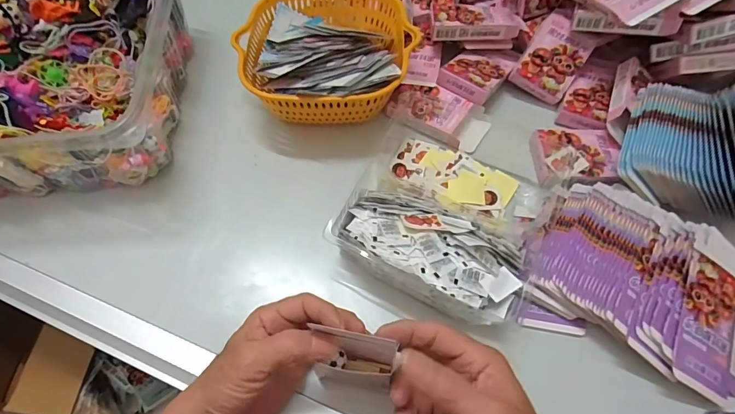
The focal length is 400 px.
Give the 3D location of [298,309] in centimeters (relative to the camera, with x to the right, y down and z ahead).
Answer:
(-5.6, 8.2, 31.4)

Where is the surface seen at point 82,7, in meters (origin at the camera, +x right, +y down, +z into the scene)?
(-0.348, -0.243, 0.461)

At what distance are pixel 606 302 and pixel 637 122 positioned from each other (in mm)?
214

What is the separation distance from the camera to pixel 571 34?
1.715ft

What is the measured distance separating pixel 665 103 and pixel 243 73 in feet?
1.529

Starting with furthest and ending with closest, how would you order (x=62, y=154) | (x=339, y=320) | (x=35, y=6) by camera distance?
(x=35, y=6) > (x=62, y=154) > (x=339, y=320)

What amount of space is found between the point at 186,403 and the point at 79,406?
0.602 meters

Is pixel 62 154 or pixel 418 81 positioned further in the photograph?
pixel 418 81

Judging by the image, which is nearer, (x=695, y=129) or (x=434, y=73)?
(x=695, y=129)

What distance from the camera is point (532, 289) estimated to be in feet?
1.272

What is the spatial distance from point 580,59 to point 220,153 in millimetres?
462

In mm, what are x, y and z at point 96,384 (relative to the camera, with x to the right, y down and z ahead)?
(-518, 337, 710)

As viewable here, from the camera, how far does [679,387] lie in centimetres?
36.3

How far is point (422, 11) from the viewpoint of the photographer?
0.577 meters

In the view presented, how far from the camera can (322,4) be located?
540 mm

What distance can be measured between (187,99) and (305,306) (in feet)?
1.236

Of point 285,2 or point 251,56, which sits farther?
point 285,2

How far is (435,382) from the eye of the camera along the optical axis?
0.254m

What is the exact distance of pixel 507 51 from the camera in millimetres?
567

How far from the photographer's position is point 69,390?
685 millimetres

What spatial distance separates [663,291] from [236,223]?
0.428 metres

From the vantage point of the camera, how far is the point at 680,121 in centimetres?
45.2

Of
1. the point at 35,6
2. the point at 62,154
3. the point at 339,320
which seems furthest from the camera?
the point at 35,6
